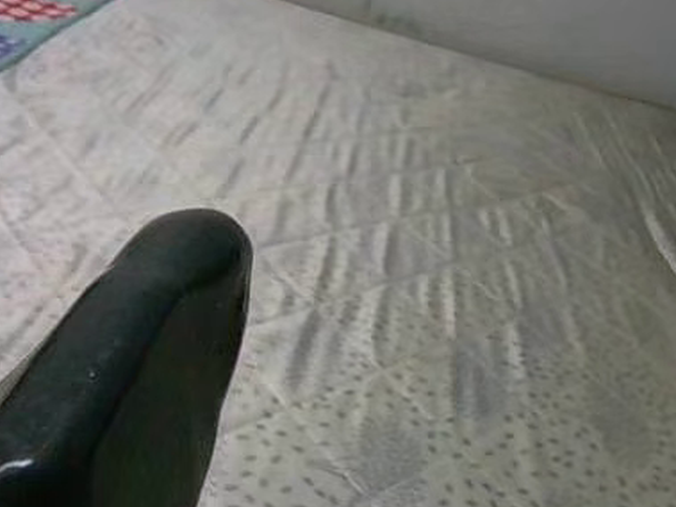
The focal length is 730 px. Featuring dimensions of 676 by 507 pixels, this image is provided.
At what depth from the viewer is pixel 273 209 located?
2.649 ft

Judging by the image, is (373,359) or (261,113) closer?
(373,359)

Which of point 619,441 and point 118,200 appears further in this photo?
point 118,200

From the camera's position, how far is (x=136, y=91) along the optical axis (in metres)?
0.963

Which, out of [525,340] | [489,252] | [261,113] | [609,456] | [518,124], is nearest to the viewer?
[609,456]

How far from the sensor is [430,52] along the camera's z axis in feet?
4.419

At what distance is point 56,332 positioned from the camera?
7.5 cm

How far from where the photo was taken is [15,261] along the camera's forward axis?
664mm

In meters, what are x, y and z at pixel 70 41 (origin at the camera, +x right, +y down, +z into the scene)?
(-0.369, -0.296, 1.046)

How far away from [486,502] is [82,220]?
45.4cm

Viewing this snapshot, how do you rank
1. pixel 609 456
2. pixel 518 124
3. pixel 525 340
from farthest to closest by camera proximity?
pixel 518 124, pixel 525 340, pixel 609 456

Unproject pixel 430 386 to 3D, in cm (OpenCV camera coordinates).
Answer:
(8.2, 11.6, 63.8)

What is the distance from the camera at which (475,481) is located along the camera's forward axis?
0.567 m

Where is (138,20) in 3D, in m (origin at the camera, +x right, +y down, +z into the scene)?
(-0.309, -0.365, 1.158)

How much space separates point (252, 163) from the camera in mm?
880

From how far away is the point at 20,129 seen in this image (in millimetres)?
838

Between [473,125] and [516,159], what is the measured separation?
105 mm

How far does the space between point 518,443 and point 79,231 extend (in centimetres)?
44.6

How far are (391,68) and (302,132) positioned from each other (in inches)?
13.28

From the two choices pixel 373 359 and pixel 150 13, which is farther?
pixel 150 13

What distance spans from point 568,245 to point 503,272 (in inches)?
5.27

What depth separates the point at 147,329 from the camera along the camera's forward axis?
7.4 cm

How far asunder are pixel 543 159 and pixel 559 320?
386mm
